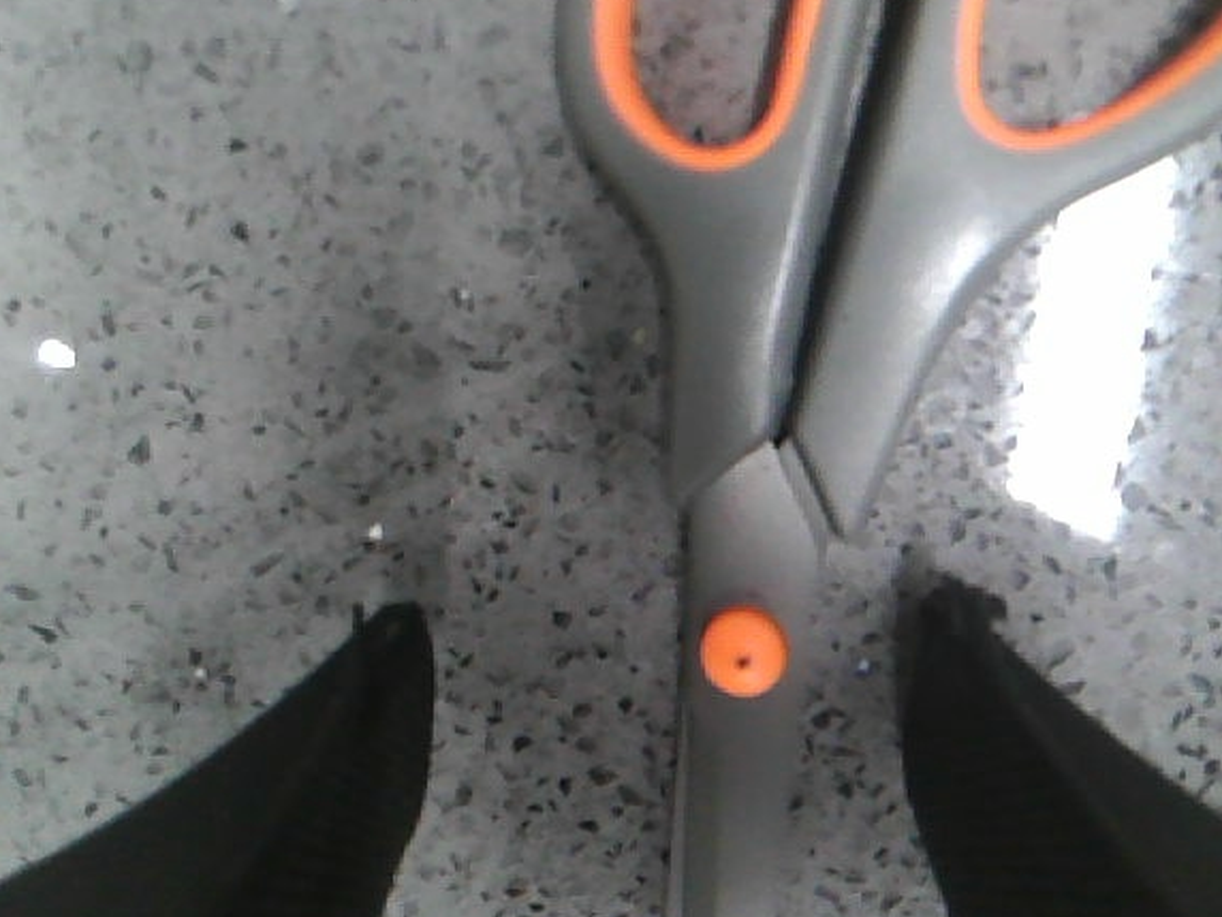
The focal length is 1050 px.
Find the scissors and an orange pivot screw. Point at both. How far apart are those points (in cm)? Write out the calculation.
Scissors: pixel (832, 238), depth: about 11.8 cm
Orange pivot screw: pixel (746, 648), depth: about 12.1 cm
Difference in the image plane: about 4.8 cm
Depth difference = 12.1 - 11.8 = 0.3 cm
Distance = sqrt(difference in the image plane^2 + depth difference^2) = sqrt(4.8^2 + 0.3^2) = 4.8 cm
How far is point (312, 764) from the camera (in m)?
0.080
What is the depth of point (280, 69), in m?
0.131
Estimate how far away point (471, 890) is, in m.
0.137
